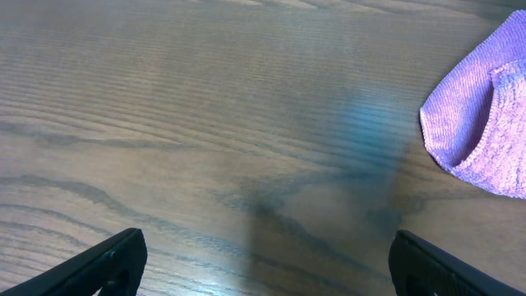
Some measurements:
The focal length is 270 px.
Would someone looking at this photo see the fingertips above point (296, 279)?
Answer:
yes
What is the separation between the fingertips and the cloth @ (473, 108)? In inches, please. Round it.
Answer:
9
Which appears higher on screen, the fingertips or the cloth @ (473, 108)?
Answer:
the cloth @ (473, 108)
